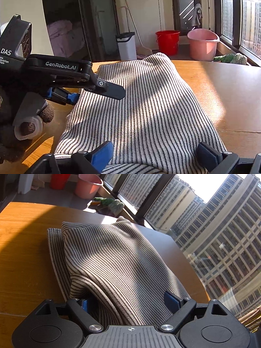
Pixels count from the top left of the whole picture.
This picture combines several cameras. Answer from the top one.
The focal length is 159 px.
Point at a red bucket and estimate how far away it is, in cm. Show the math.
Location: (167, 41)
Endpoints: (157, 43), (178, 43)
Span in pixels = 178 - 157 = 21 px
Physical span ~ 27.5 cm
Distance from the camera = focal length * physical span / span in pixels = 159 * 27.5 / 21 = 208.2 cm
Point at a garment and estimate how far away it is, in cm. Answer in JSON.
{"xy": [152, 101], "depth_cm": 21.9}
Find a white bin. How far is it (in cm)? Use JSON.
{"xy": [126, 45], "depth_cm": 176.6}
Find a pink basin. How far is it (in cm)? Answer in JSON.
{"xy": [203, 43], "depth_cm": 167.4}
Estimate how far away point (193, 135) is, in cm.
17.0
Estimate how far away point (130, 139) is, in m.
0.170
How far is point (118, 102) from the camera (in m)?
0.221
